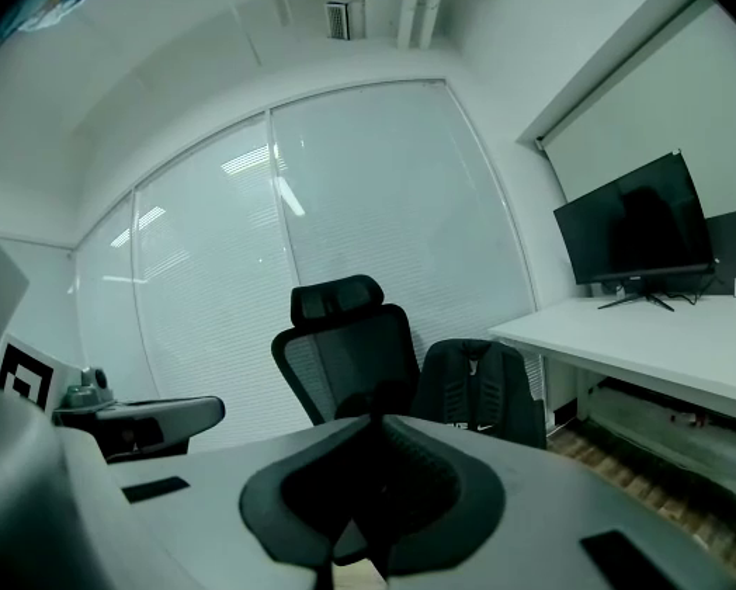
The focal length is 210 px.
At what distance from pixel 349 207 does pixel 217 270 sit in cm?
79.4

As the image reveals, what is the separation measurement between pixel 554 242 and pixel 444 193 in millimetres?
733

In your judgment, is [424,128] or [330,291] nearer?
[330,291]

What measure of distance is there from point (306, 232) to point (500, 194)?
1.10m

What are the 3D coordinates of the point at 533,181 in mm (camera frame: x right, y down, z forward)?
(1008, -717, 1031)

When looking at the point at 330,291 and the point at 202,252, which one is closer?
the point at 330,291

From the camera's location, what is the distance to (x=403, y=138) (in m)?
1.07

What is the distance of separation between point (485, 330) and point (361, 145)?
1.22 meters

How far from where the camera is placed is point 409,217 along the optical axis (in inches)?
41.25

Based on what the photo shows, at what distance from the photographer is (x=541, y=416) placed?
0.39 m

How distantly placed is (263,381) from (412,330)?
0.80m

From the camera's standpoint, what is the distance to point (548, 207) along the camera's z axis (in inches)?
40.03

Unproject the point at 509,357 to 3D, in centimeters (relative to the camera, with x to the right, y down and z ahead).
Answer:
(40.3, 17.5, 52.1)

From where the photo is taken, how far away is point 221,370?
99.4 centimetres

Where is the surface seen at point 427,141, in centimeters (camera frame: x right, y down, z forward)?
(33.9, -90.3, 107.3)

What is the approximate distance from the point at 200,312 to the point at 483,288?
1.56 meters

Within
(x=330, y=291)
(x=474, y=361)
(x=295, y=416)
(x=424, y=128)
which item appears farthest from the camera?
(x=424, y=128)

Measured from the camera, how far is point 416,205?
1051mm

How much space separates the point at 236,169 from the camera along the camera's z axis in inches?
42.32

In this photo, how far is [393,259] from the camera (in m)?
1.04

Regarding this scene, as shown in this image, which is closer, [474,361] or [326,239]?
[474,361]

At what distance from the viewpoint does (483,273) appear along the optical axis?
102.6 cm

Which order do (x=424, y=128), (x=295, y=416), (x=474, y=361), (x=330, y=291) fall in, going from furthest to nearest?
(x=424, y=128) > (x=295, y=416) > (x=330, y=291) > (x=474, y=361)
